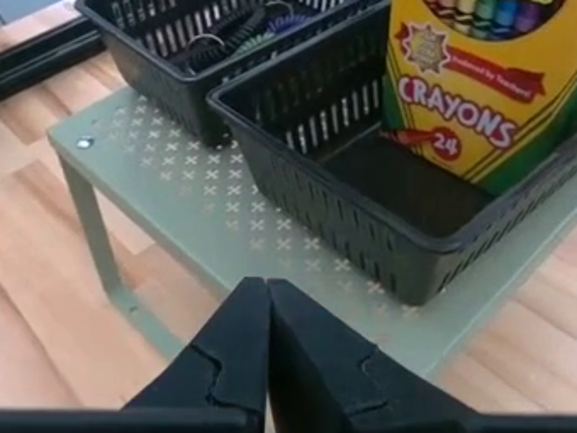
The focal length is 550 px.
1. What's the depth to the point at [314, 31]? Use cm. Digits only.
25.5
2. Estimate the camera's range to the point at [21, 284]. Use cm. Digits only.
40.8
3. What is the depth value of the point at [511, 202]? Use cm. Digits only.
16.8
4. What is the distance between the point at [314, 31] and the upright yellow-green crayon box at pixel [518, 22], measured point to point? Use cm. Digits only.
9.3
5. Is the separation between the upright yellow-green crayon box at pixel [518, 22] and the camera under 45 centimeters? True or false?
True
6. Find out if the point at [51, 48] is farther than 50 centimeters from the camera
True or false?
True
